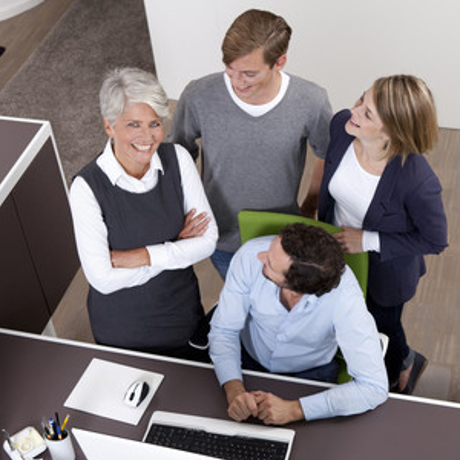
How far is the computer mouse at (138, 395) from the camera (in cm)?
266.0
